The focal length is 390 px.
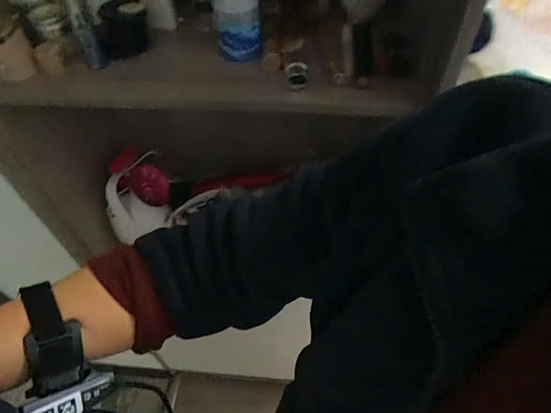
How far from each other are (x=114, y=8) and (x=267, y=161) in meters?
0.438

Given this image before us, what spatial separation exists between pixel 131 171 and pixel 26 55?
284 millimetres

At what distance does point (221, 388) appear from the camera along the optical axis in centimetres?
121.5

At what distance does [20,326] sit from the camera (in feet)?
0.908

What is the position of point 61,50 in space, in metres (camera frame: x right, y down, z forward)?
(-0.283, -0.206, 0.513)

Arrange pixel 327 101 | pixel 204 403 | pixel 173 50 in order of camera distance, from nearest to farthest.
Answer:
pixel 327 101
pixel 173 50
pixel 204 403

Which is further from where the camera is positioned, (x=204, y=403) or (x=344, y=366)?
(x=204, y=403)

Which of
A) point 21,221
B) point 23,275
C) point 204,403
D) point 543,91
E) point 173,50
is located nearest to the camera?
point 543,91

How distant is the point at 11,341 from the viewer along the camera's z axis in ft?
0.887

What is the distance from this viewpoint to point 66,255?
2.467 ft

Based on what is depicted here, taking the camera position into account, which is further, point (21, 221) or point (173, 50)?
point (21, 221)

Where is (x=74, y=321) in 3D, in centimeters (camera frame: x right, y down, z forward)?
(-15.1, 8.6, 29.2)

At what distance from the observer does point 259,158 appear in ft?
2.790

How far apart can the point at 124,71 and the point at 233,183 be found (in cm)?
36.9

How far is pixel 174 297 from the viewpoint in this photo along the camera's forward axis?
33.5cm

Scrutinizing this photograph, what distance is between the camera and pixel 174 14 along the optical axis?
566 millimetres

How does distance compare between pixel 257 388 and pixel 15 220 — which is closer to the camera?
pixel 15 220

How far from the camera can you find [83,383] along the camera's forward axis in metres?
0.304

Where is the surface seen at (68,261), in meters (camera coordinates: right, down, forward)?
(-0.412, 0.110, 0.775)

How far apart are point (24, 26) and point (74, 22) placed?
3.79 inches

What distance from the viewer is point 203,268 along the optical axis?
338 millimetres

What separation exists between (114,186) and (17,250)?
226mm

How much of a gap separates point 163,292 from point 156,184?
0.455 metres
